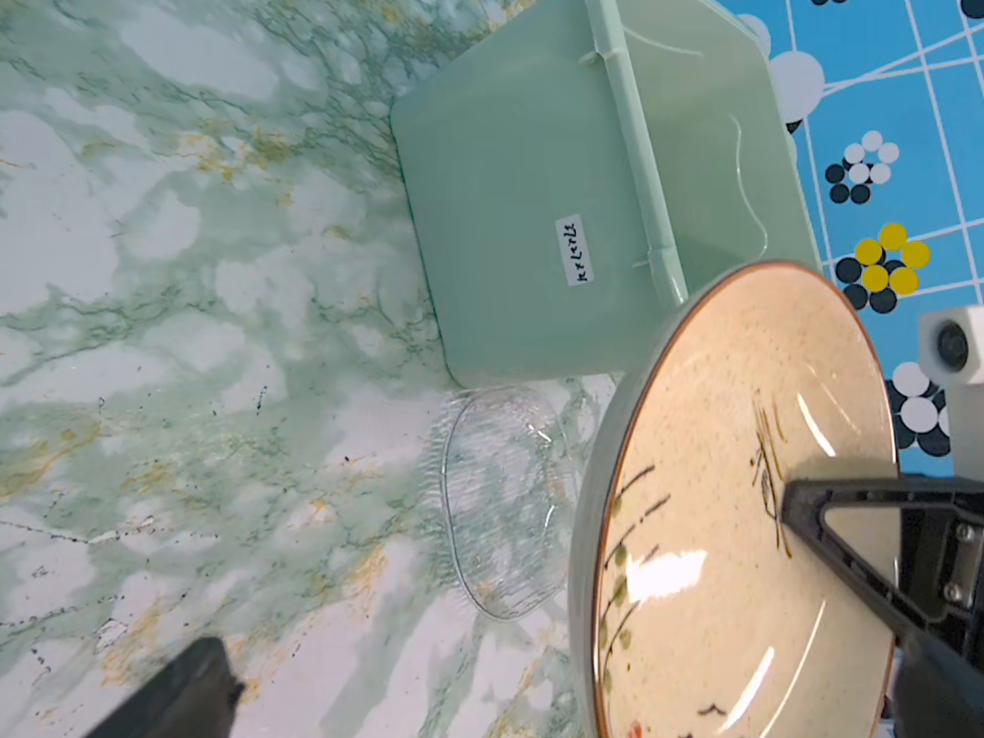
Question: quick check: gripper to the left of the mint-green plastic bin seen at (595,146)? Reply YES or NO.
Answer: YES.

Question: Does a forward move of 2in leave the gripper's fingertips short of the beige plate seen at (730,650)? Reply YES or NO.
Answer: YES.

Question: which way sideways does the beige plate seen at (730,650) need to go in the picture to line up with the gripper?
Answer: Left.

